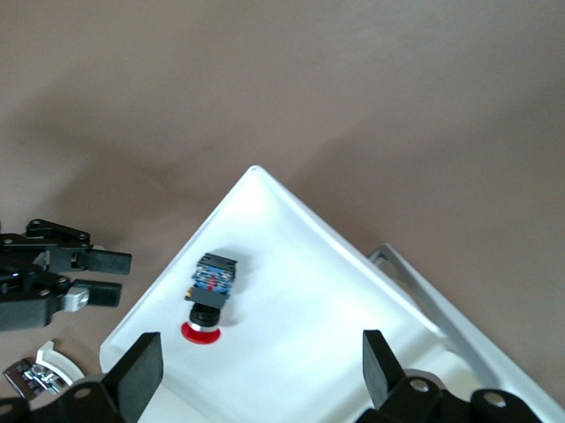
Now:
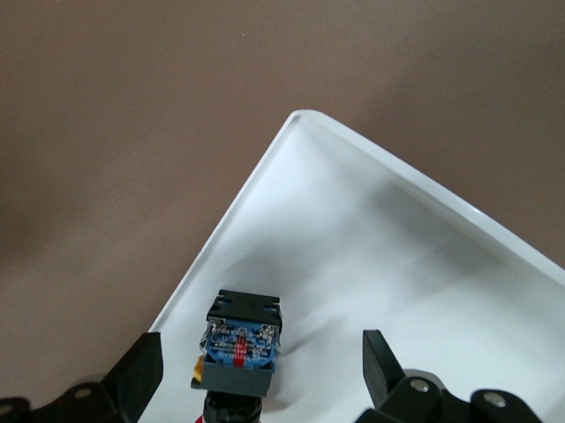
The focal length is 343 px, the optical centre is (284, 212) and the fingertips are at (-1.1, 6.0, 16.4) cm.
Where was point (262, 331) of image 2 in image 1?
[224, 274]
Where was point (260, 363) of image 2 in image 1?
[221, 290]
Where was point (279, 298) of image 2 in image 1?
[237, 261]
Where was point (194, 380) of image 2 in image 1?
[186, 296]
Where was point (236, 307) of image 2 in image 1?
[212, 261]
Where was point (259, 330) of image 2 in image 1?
[222, 274]
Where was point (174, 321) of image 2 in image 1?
[179, 266]
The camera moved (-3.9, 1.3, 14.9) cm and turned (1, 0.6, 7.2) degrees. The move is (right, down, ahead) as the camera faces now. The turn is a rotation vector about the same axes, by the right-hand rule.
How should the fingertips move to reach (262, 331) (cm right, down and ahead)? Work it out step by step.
In image 1: (224, 274)
Lens distortion: small
With the camera's turn undone = (224, 274) rotated by (-1, -0.6, -7.2) degrees = (229, 288)
Parallax in y = 288 − 331 = -43 px
Pixels from centre = 288 − 212 = 76 px
Depth = (focal length × move down − pixels from centre × move ahead) / parallax = (343 × 1.3 − 76 × 14.9) / (-43) = (445.9 − 1132.4) / (-43) = -686.5 / (-43) = 16.0 cm
Right of the camera = (x − centre x) × depth / focal length = (262 − 284) × 16.0 / 343 = -1.0 cm
Down from the camera = (y − centre y) × depth / focal length = (331 − 212) × 16.0 / 343 = 5.6 cm
From the fingertips = (right, down, depth) − fingertips = (-1.0, 5.6, 16.0) − (-1.1, 6.0, 16.4) = (0.1, -0.4, -0.4) cm
Between the fingers? yes
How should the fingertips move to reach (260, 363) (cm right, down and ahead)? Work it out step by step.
In image 1: (221, 290)
Lens distortion: small
With the camera's turn undone = (221, 290) rotated by (-1, -0.6, -7.2) degrees = (228, 304)
Parallax in y = 304 − 363 = -59 px
Pixels from centre = 304 − 212 = 92 px
Depth = (focal length × move down − pixels from centre × move ahead) / parallax = (343 × 1.3 − 92 × 14.9) / (-59) = (445.9 − 1370.8) / (-59) = -924.9 / (-59) = 15.7 cm
Right of the camera = (x − centre x) × depth / focal length = (260 − 284) × 15.7 / 343 = -1.1 cm
Down from the camera = (y − centre y) × depth / focal length = (363 − 212) × 15.7 / 343 = 6.9 cm
From the fingertips = (right, down, depth) − fingertips = (-1.1, 6.9, 15.7) − (-1.1, 6.0, 16.4) = (0.0, 0.9, -0.7) cm
Between the fingers? yes
